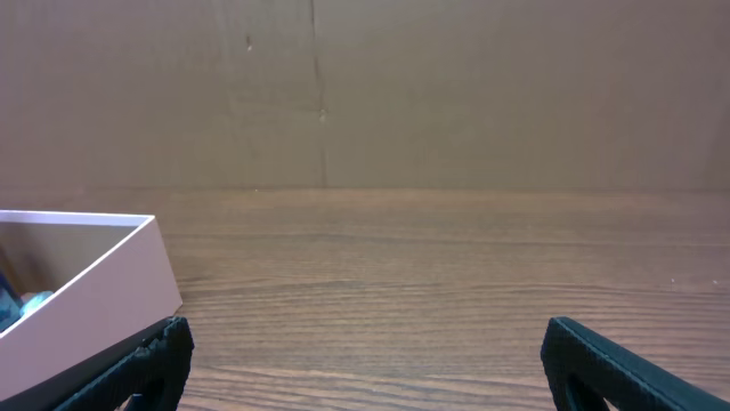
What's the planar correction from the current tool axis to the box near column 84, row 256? Left 28.3cm, down 13.2cm
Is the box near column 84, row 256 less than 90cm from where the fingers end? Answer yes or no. Yes
